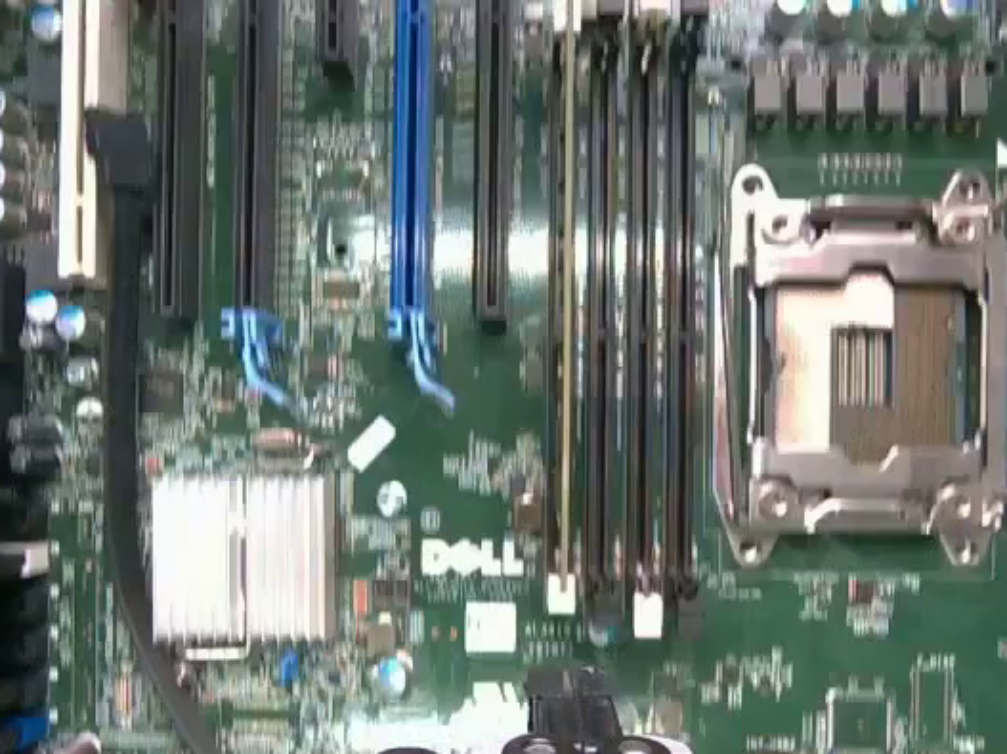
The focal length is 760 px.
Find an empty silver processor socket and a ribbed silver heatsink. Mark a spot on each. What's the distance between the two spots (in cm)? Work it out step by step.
Empty silver processor socket: pixel (864, 373), depth ~ 19.2 cm
Ribbed silver heatsink: pixel (241, 554), depth ~ 19.0 cm
Difference in the image plane ~ 16.5 cm
Depth difference = 19.2 - 19.0 = 0.2 cm
Straight-line distance = sqrt(difference in the image plane**2 + depth difference**2) = sqrt(16.5**2 + 0.2**2) = 16.5 cm
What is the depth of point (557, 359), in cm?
19.4
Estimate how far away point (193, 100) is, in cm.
19.4
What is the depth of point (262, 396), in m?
0.196
